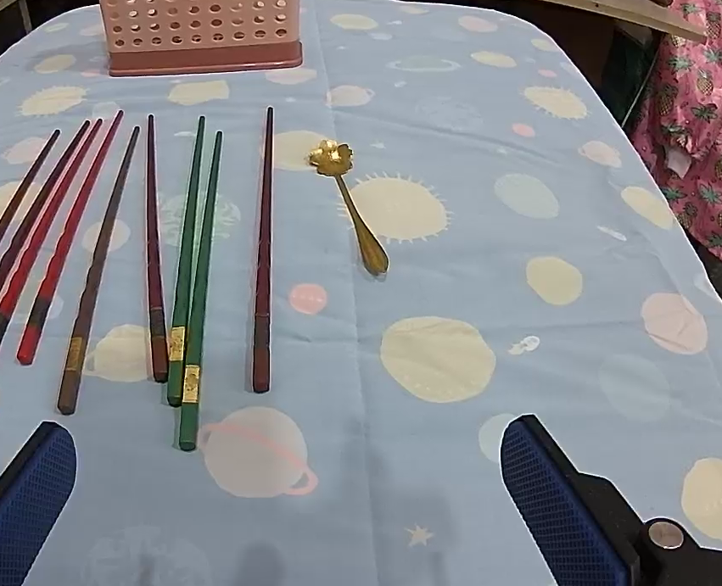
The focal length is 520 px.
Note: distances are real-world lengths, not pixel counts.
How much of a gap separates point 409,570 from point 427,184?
237 mm

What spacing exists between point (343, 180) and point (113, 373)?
0.610 ft

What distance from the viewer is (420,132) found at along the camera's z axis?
38.0 cm

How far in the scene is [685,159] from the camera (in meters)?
0.80

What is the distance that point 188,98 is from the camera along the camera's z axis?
39.1 cm

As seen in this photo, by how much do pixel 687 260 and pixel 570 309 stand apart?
0.401ft

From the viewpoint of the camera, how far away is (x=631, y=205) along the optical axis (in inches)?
13.62

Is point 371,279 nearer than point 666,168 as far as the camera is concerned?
Yes

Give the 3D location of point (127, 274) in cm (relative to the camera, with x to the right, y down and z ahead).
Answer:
(-12.5, -1.0, 26.4)

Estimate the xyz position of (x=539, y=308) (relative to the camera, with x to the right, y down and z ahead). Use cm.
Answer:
(9.6, 0.8, 27.3)

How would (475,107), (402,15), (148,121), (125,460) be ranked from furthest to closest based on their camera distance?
1. (402,15)
2. (475,107)
3. (148,121)
4. (125,460)

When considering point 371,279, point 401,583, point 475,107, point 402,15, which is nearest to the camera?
point 401,583

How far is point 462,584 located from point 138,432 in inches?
5.83

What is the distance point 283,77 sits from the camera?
16.68 inches

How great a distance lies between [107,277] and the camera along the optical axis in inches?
10.31

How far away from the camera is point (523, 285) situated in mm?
283

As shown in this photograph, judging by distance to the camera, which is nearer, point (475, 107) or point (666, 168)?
point (475, 107)

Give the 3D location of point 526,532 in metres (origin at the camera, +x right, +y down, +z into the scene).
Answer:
(0.070, 0.097, 0.192)

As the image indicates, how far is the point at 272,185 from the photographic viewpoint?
0.32 metres

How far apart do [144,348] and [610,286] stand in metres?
0.26

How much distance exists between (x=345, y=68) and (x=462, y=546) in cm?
40.1

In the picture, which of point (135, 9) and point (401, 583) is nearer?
point (401, 583)

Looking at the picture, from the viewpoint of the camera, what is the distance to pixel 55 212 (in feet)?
0.96
